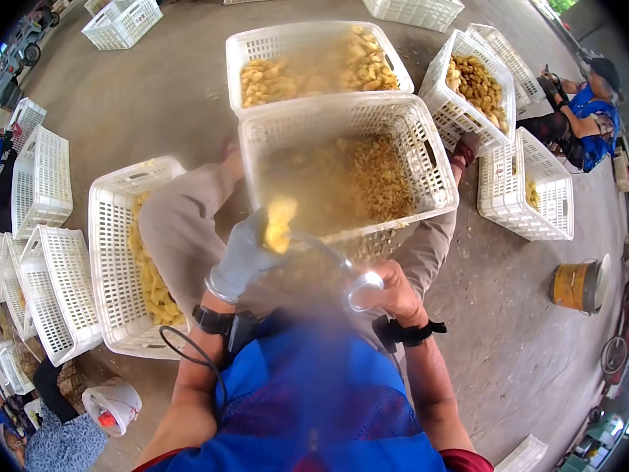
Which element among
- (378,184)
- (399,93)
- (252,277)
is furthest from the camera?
(378,184)

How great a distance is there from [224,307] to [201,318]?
40 millimetres

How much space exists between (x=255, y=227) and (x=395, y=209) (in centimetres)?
60.2

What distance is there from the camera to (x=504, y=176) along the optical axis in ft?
2.389

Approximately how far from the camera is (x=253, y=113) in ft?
1.742

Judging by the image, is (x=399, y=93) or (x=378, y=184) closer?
(x=399, y=93)

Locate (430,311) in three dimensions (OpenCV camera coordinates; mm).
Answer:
(450, 289, 829)

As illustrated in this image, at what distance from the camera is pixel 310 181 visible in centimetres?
77.9

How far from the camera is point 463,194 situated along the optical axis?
87.8cm

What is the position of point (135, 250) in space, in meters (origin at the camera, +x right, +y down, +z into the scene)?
(-0.643, 0.047, 0.694)

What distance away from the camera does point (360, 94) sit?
0.548 meters

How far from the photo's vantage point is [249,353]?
0.930ft

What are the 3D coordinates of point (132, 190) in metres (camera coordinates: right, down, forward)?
(-0.587, -0.153, 0.610)

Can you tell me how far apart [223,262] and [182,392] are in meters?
0.227

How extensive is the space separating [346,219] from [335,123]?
0.309 m

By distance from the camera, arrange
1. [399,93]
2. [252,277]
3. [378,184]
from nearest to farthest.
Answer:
[252,277] → [399,93] → [378,184]

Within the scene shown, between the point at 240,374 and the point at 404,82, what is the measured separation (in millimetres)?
821

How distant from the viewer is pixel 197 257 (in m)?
0.388

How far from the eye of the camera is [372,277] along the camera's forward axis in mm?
318

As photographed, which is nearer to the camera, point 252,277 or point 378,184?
point 252,277

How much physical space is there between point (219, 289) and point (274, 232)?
11.2 cm

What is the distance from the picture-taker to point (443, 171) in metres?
0.579
